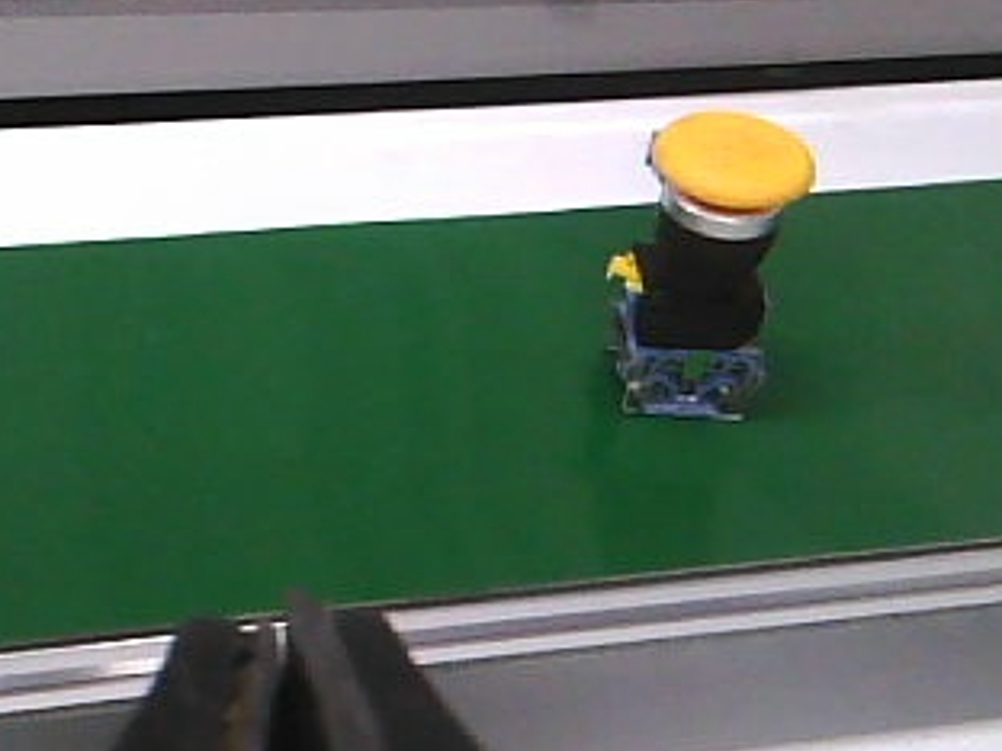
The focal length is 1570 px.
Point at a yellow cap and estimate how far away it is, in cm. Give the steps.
Pixel: (730, 162)
Endpoints: (653, 162), (814, 162)
Span in pixels = 814 - 653 = 161 px
True span ~ 3.9 cm
Distance = focal length * true span / span in pixels = 1570 * 3.9 / 161 = 38.0 cm
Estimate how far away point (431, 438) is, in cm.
40.4
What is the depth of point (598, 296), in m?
0.453
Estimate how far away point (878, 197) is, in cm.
49.7
